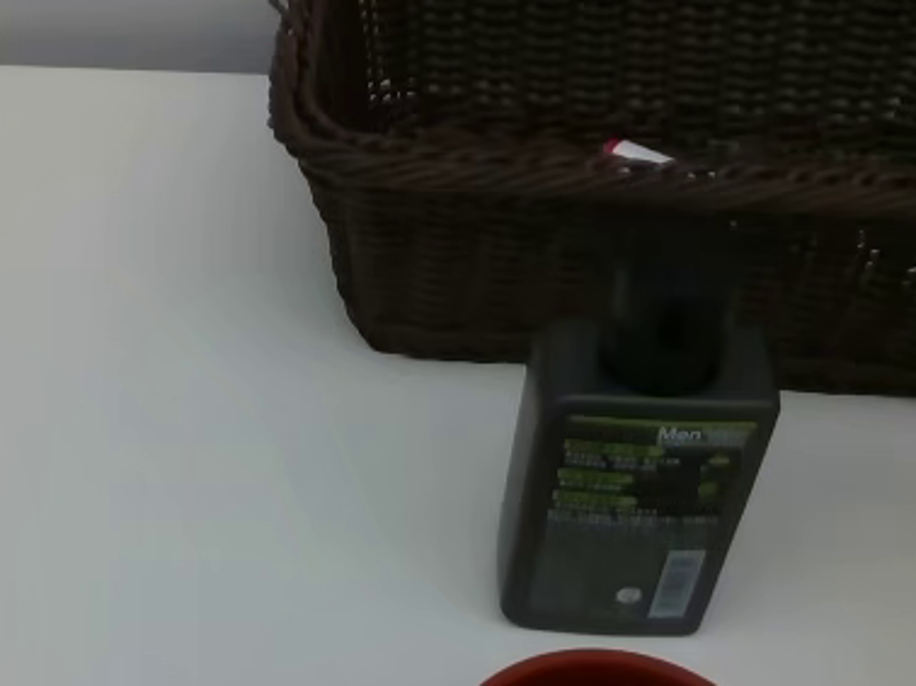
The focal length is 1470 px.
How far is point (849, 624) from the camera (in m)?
0.46
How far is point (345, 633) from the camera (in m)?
0.45
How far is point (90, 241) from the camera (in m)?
0.58
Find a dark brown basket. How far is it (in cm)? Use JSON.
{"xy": [846, 110], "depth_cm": 60.5}
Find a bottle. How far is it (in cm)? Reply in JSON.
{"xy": [648, 406], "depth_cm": 37.5}
